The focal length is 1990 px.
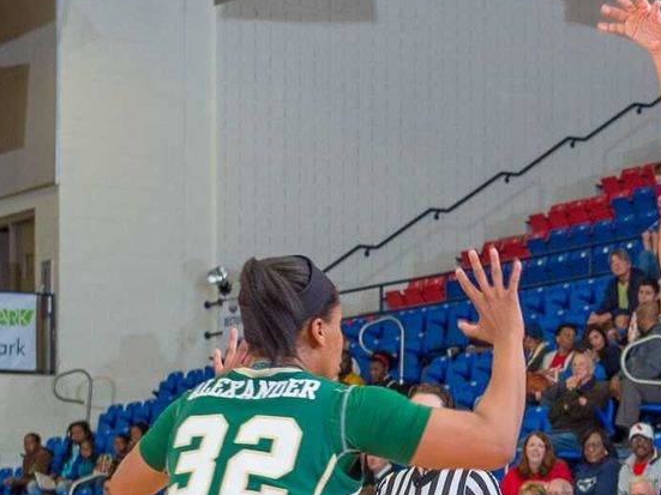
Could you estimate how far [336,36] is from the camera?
24944 mm

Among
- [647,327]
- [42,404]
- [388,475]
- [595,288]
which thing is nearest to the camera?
[388,475]

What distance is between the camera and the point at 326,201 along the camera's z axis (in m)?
24.8

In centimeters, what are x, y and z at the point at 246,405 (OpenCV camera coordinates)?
(-17, 32, 407)

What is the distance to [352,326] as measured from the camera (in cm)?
2190

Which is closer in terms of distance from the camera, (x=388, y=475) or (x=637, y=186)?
(x=388, y=475)

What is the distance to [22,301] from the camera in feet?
76.6

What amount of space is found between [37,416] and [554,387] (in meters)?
9.37

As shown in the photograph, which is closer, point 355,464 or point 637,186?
point 355,464

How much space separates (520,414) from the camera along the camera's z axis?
13.2 feet

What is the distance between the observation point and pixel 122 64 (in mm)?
23905

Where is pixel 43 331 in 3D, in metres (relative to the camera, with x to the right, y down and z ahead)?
(-3.34, 0.98, 23.47)

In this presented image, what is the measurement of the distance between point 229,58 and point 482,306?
810 inches

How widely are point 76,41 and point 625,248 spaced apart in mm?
7745

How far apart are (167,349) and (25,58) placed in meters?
3.90

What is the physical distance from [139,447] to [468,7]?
21801 mm

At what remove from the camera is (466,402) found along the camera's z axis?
17.8 m

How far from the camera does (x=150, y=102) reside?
24051 mm

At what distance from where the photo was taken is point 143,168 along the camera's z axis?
24.0m

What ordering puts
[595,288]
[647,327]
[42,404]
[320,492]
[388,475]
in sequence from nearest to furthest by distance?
[320,492] → [388,475] → [647,327] → [595,288] → [42,404]

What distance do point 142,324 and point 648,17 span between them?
1907cm

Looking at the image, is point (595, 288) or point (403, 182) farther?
point (403, 182)

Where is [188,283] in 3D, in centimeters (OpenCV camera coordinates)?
(-170, 44, 2417)
